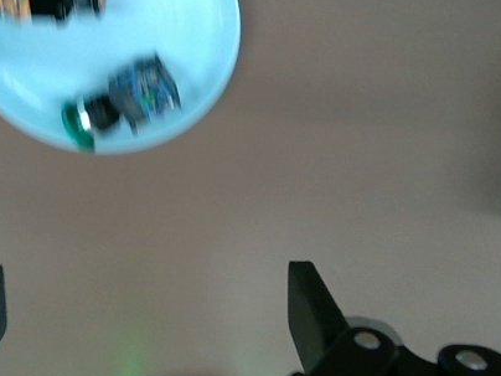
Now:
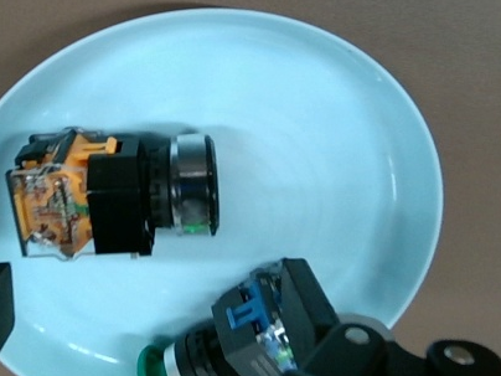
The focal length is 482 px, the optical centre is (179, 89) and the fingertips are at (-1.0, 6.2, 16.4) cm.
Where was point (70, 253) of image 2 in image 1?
[18, 21]
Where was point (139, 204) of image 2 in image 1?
out of view
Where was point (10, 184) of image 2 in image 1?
out of view
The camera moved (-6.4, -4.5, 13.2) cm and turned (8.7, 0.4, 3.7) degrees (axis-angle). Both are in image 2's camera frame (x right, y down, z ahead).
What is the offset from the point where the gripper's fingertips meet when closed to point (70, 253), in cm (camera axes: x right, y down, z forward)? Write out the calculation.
Match in image 1: (18, 21)
Lens distortion: small
Without the rotation = (18, 21) rotated by (-8.7, -0.4, -3.7) degrees = (14, 105)
Disparity in y = 105 - 253 = -148 px
Pixels from centre = 105 - 89 = 16 px
Depth = (focal length * move down - pixels from centre * move ahead) / disparity = (482 * (-4.5) - 16 * 13.2) / (-148) = (-2169 - 211.2) / (-148) = -2380.2 / (-148) = 16.1 cm
Right of the camera = (x - centre x) * depth / focal length = (70 - 179) * 16.1 / 482 = -3.6 cm
Down from the camera = (y - centre y) * depth / focal length = (253 - 89) * 16.1 / 482 = 5.5 cm
Offset = (right, down, depth) - fingertips = (-3.6, 5.5, 16.1) - (-1.0, 6.2, 16.4) = (-2.6, -0.7, -0.3) cm
Is that point where the fingertips would close? maybe
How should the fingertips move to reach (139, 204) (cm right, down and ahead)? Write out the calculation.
Match in image 1: out of view, so can't triangulate
Depth by eye ~ 15.3 cm
Right of the camera = (x - centre x) * depth / focal length = (139 - 179) * 15.3 / 482 = -1.3 cm
Down from the camera = (y - centre y) * depth / focal length = (204 - 89) * 15.3 / 482 = 3.7 cm
Offset = (right, down, depth) - fingertips = (-1.3, 3.7, 15.3) - (-1.0, 6.2, 16.4) = (-0.3, -2.5, -1.1) cm
Is that point where the fingertips would close? no
